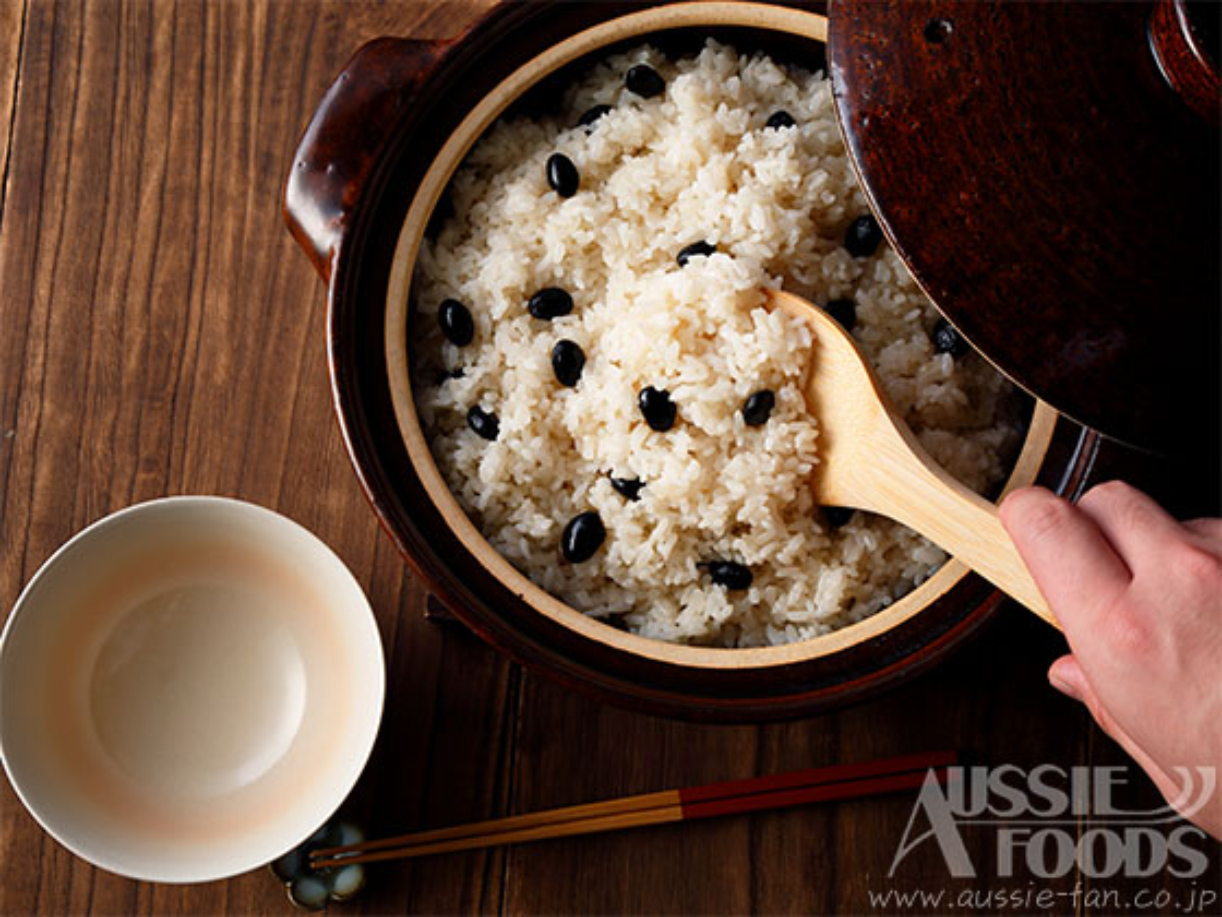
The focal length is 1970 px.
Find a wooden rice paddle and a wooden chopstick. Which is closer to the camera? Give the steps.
Wooden rice paddle: at (893, 461), depth ≈ 59.4 cm
Wooden chopstick: at (655, 808), depth ≈ 68.3 cm
Comparison: 59.4 < 68.3
Closer: wooden rice paddle
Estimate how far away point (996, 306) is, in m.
0.55
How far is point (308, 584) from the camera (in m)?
0.67
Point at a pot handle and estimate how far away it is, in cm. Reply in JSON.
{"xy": [350, 140], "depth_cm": 63.0}
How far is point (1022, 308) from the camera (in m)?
0.55
